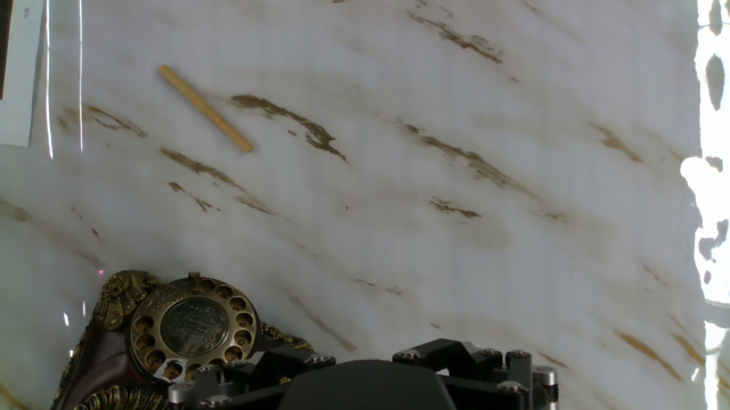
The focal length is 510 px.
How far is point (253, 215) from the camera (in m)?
0.44
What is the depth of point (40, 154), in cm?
43.6
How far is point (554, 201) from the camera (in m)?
0.45
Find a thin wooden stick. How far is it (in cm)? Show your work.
Position in the image: (188, 92)
Endpoints: (160, 66), (250, 150)
Size in the image = √((250 - 160)² + (150 - 66)²) = 123 px
Physical size ≈ 10.2 cm
Distance from the camera = focal length · physical size / size in the image = 510 · 10.2 / 123 = 42.3 cm
